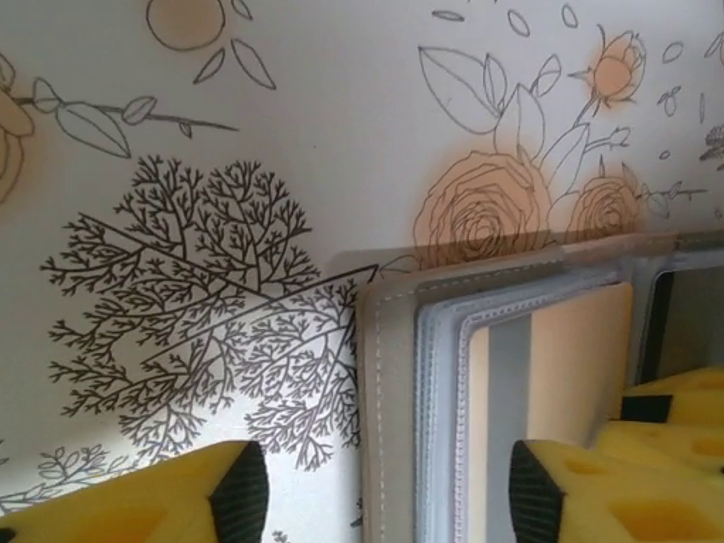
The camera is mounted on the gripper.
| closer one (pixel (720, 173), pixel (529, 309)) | pixel (529, 309) |
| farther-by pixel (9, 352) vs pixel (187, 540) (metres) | 0.030 |
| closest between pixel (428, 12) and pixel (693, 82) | pixel (428, 12) |
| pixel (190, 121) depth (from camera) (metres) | 0.096 |
